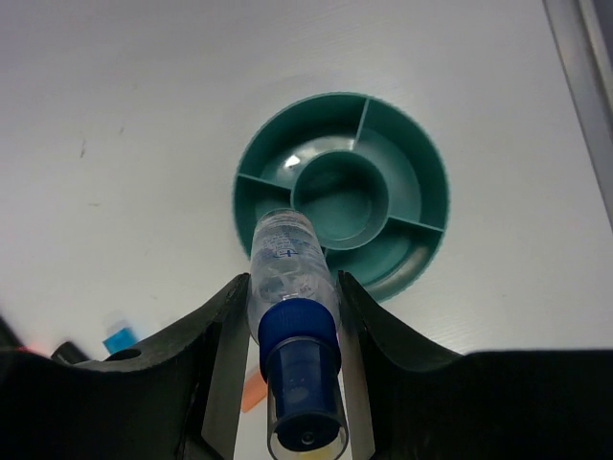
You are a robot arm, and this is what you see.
Q1. The spot at pixel (262, 83) is how far from the camera? No need to be exact. Answer in a sentence.
A1. The depth of the spot at pixel (262, 83) is 35cm.

Q2. Camera-to-spot at pixel (383, 36) range? No need to be exact. Answer in a sentence.
A2. The camera sees the spot at pixel (383, 36) at a depth of 34cm.

Q3. So how far away from us is the spot at pixel (36, 93) in this picture? No need to be exact. Answer in a sentence.
A3. The range from the camera to the spot at pixel (36, 93) is 36cm.

Q4. How much deeper does the spot at pixel (116, 231) sit in the image than the spot at pixel (363, 427)? No need to be exact. Answer in a sentence.
A4. How much farther the spot at pixel (116, 231) is than the spot at pixel (363, 427) from the camera: 28cm.

Q5. camera to the spot at pixel (483, 47) distance pls
No need to be exact. Answer in a sentence.
A5. Measured from the camera, the spot at pixel (483, 47) is 34cm away.

Q6. What's the range from the camera to the spot at pixel (53, 342)? No need to be exact. Answer in a sentence.
A6. From where the picture was taken, the spot at pixel (53, 342) is about 37cm away.

Q7. Please determine how far apart the spot at pixel (262, 83) and the spot at pixel (36, 93) are. No need to be exact. Answer in a sentence.
A7. Going straight from the spot at pixel (262, 83) to the spot at pixel (36, 93) covers 22cm.

